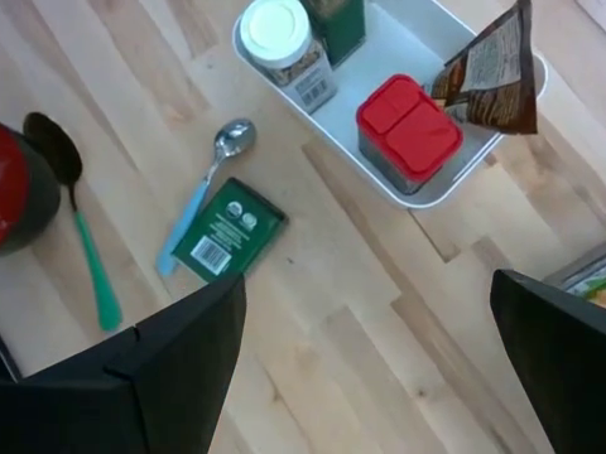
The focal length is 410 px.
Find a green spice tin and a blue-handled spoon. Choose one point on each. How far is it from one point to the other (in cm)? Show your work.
Green spice tin: at (239, 222), depth ~ 32.9 cm
Blue-handled spoon: at (236, 136), depth ~ 36.0 cm
Difference across the image ~ 7.6 cm
Depth difference = 36.0 - 32.9 = 3.1 cm
Straight-line distance = sqrt(difference across the image**2 + depth difference**2) = sqrt(7.6**2 + 3.1**2) = 8.2 cm
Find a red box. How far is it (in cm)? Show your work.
Location: (410, 136)
Edge pixels: (369, 97), (438, 168)
Size in pixels = sqrt((438 - 369)**2 + (168 - 97)**2) = 99 px
Actual size ~ 6.6 cm
Depth = focal length * actual size / size in pixels = 410 * 6.6 / 99 = 27.3 cm
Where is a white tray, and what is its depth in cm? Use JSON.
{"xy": [419, 35], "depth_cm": 35.5}
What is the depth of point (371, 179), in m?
0.284
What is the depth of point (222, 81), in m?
0.374
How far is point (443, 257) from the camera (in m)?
0.342
